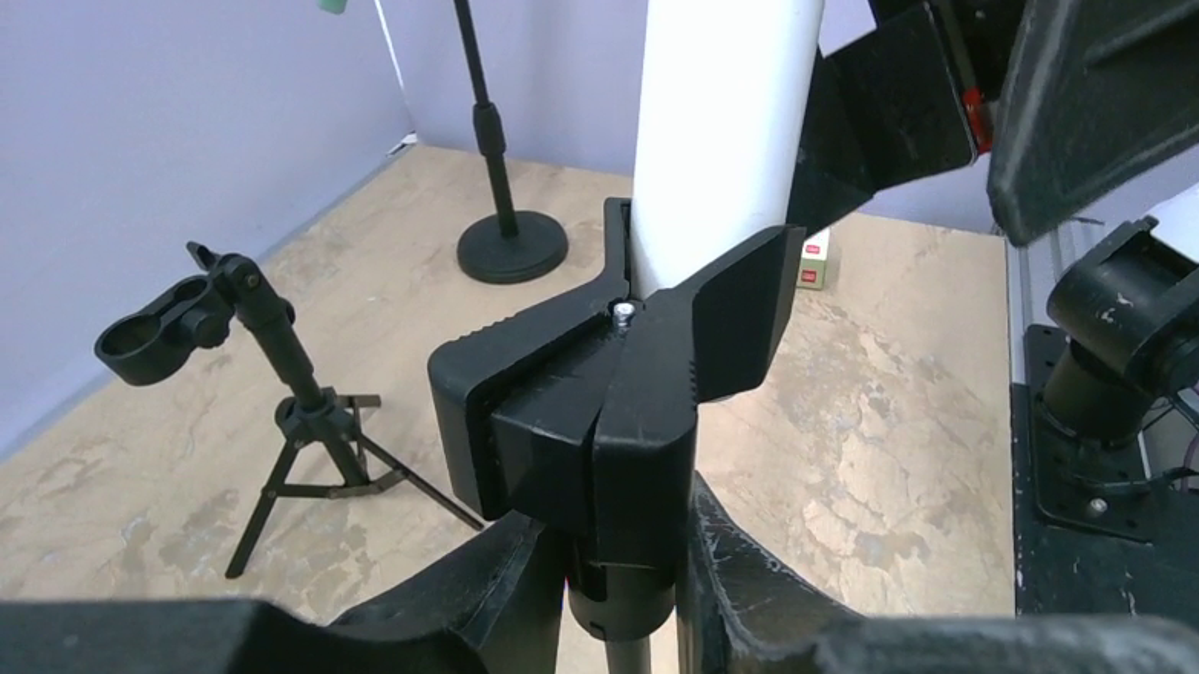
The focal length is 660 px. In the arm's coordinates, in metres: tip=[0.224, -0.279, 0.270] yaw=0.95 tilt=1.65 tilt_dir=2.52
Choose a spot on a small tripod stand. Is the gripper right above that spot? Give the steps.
Small tripod stand: at (146, 345)
Going straight down, the gripper lands at: (624, 485)
Error right in the image ≈ -0.217 m
Error up in the image ≈ 0.125 m
Image right, in the arm's axes = (cos(yaw), sin(yaw)) = (cos(0.95), sin(0.95)) = (0.582, 0.813)
Image up, in the arm's axes = (-sin(yaw), cos(yaw)) = (-0.813, 0.582)
Move = error right * image right + error up * image up = -0.217 * (0.582, 0.813) + 0.125 * (-0.813, 0.582) = (-0.228, -0.104) m
New position = tip + move = (0.224, -0.279) + (-0.228, -0.104) = (-0.004, -0.383) m
Distance to move = sqrt((-0.228)^2 + (-0.104)^2) = 0.251 m
Lined up (within 0.02 m)? 0.251 >= 0.02, so no
